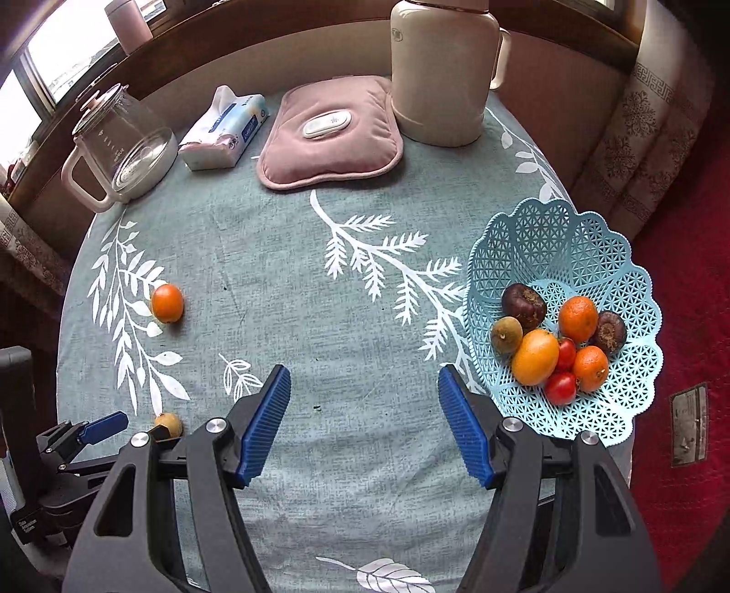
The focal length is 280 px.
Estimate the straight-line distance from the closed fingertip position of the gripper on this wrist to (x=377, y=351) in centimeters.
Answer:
9.4

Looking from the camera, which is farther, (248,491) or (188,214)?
(188,214)

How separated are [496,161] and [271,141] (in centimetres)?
28.5

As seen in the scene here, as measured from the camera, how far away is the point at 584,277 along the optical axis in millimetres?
215

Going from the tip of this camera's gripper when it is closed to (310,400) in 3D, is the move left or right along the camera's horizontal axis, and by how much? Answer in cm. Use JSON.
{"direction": "left", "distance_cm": 4.3}

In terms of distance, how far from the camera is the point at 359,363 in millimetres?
221

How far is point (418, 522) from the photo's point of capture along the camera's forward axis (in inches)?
6.47

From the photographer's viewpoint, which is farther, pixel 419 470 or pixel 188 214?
pixel 188 214

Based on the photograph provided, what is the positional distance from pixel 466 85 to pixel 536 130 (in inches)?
19.74

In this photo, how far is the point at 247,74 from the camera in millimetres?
367

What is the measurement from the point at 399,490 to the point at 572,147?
3.017ft

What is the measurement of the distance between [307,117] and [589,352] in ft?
1.288

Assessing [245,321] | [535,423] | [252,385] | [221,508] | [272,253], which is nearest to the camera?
[221,508]

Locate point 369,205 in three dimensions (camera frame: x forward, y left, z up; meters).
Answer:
(0.270, -0.008, 0.094)

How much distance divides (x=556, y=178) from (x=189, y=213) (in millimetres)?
474

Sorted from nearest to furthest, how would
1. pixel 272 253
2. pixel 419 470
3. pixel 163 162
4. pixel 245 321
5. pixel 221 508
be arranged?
pixel 221 508, pixel 419 470, pixel 245 321, pixel 272 253, pixel 163 162

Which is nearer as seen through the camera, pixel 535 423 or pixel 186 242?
pixel 535 423

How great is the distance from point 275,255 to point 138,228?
25.6cm

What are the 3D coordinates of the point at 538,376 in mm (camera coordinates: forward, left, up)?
(173, -132, -57)

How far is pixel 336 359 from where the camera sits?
22.3 centimetres

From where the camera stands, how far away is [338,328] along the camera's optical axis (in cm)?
23.3

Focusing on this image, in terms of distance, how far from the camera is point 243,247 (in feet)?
0.893

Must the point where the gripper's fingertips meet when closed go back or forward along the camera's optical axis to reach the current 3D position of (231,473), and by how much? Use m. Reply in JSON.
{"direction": "back", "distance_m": 0.070}

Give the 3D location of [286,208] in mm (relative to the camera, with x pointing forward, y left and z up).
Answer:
(280, 80, 98)

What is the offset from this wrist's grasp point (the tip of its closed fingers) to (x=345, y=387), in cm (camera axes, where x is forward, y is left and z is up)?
(8.6, 1.4, -3.3)

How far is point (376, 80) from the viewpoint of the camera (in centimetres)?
31.2

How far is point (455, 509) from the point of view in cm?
16.6
